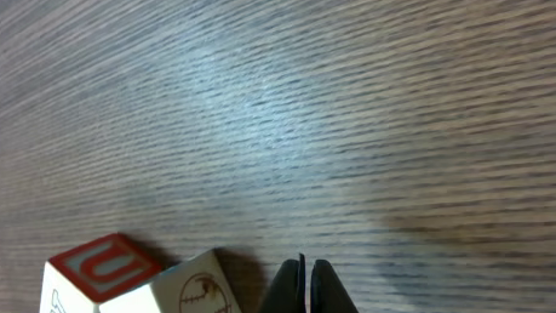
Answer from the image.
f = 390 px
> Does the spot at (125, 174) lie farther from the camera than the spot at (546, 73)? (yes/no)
yes
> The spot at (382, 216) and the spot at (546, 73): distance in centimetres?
5.4 centimetres
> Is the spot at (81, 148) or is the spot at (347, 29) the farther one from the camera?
the spot at (81, 148)
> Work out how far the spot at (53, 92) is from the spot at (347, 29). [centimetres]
14.1 centimetres
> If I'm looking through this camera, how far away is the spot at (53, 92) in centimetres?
18.1 centimetres
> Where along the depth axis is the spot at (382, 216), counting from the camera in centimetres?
10.9 centimetres
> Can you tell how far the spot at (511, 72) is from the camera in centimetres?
8.6 centimetres
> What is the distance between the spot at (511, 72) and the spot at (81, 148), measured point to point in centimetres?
16.7 centimetres
